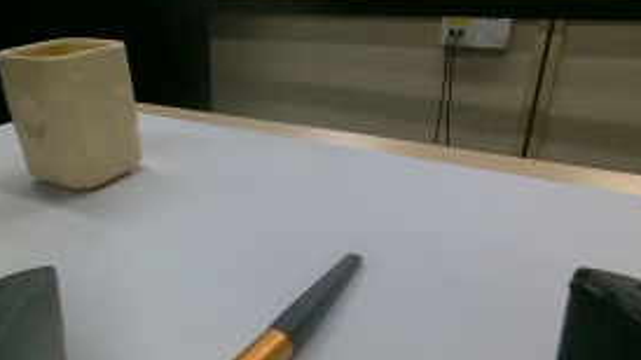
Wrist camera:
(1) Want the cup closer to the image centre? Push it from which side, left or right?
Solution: left
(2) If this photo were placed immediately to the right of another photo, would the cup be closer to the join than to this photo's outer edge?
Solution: yes
